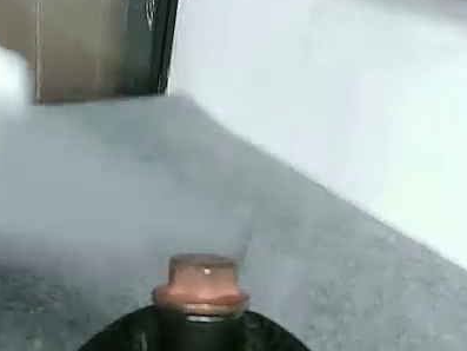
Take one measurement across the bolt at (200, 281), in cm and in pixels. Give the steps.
Physical size ≈ 1.4 cm
Edge pixels: (200, 255), (200, 313)
Apparent size = 313 - 255 = 58 px
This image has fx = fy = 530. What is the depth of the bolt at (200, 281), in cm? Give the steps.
Depth = focal length · physical size / apparent size = 530 · 1.4 / 58 = 12.8 cm
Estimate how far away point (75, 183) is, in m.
0.524
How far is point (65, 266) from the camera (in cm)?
40.5
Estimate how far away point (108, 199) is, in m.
0.508
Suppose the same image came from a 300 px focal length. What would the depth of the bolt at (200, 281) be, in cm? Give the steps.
Depth = focal length · physical size / apparent size = 300 · 1.4 / 58 = 7.2 cm
